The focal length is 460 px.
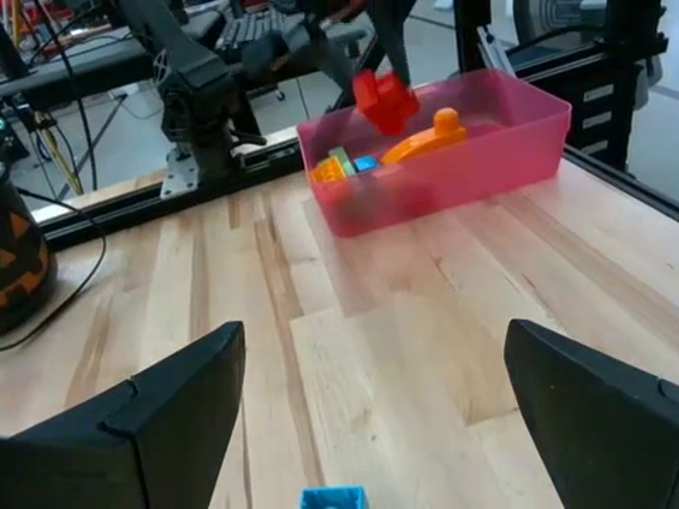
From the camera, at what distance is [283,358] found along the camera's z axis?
0.34 metres

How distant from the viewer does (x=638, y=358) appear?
0.902 feet

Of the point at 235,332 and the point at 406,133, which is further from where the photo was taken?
the point at 406,133

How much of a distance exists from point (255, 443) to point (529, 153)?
34.6 cm

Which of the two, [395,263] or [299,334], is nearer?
[299,334]

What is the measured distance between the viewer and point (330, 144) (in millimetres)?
567

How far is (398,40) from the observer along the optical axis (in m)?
0.36

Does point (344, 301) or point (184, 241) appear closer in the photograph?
point (344, 301)

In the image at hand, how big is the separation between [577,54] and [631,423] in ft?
2.38

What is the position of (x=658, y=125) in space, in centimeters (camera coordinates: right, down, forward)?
(146.9, -59.6, 210.4)

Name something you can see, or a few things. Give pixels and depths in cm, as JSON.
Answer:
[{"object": "red brick", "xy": [384, 101], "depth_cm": 37.8}]

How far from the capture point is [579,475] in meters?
0.08

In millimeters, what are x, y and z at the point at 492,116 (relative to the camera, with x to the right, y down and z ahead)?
(188, -169, 563)

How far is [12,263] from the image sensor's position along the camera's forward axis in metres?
0.44

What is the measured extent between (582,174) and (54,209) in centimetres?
65.1

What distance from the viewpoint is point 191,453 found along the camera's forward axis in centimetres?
7.6

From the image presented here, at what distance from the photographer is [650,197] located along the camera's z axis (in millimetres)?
394

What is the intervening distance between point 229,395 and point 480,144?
376mm
